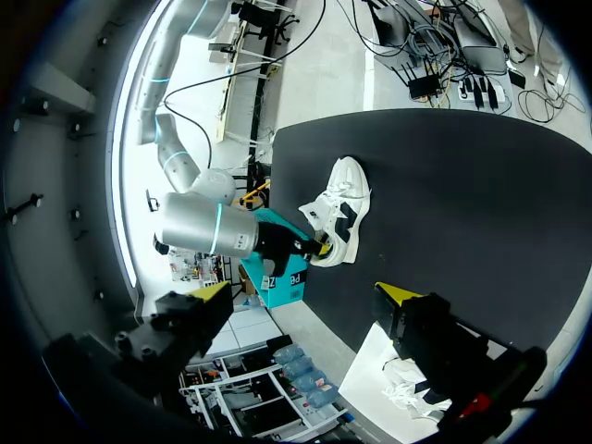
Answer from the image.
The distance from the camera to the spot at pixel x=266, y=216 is 0.861 m.
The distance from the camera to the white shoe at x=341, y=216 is 0.461 m.
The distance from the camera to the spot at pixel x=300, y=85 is 2.051 m.
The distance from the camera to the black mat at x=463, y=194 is 0.258 m.
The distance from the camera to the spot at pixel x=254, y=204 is 3.193 m.
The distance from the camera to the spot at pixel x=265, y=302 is 0.711 m.
